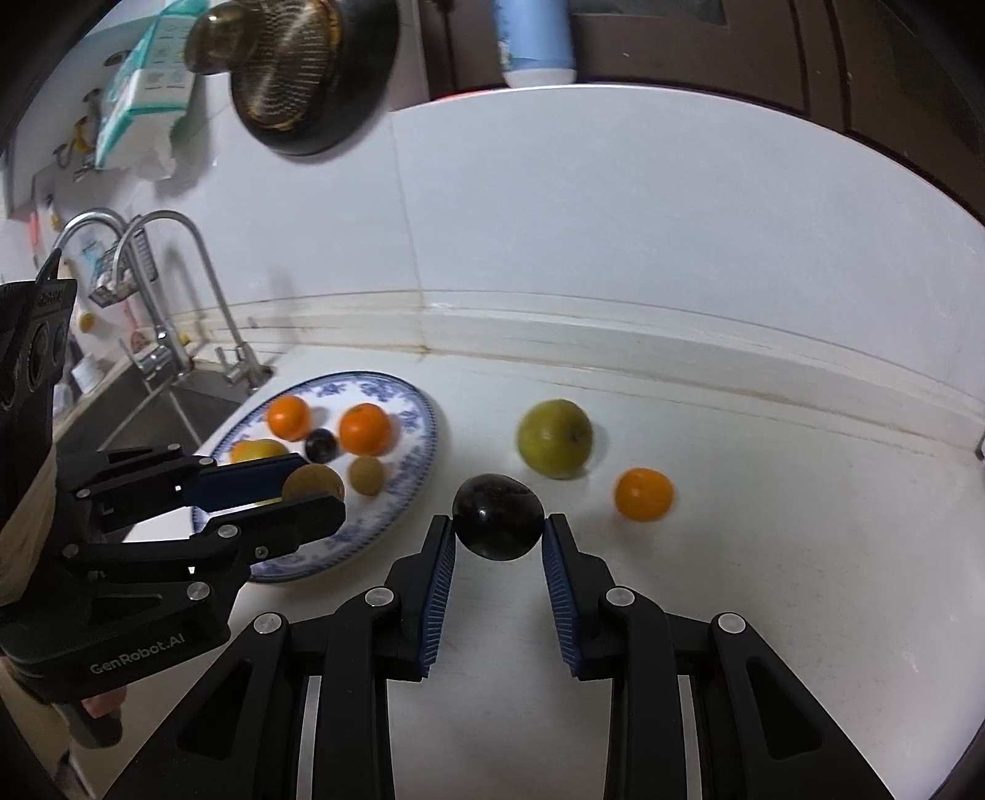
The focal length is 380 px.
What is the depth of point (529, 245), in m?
0.294
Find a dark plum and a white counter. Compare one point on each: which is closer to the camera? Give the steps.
Dark plum: pixel (497, 516), depth ≈ 11.2 cm
White counter: pixel (739, 585), depth ≈ 16.8 cm
Depths: 11.2 < 16.8
Answer: dark plum
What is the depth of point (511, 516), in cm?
11.3
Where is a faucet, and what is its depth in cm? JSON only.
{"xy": [217, 285], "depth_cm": 32.4}
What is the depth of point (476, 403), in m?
0.313
